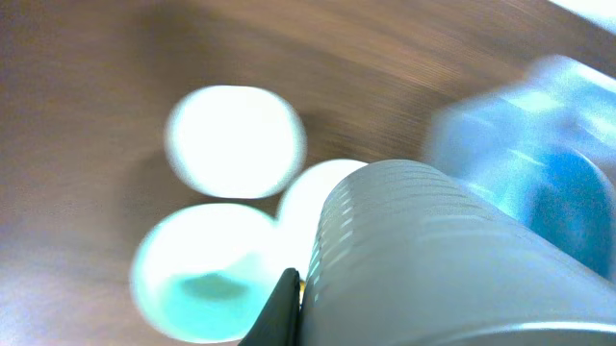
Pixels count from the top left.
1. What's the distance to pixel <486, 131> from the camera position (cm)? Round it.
36
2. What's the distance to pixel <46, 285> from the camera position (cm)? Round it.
27
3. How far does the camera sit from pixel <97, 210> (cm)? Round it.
28
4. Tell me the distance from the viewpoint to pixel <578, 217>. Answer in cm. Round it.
35
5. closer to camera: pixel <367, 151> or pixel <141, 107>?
pixel <141, 107>
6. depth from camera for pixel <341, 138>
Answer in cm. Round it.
32
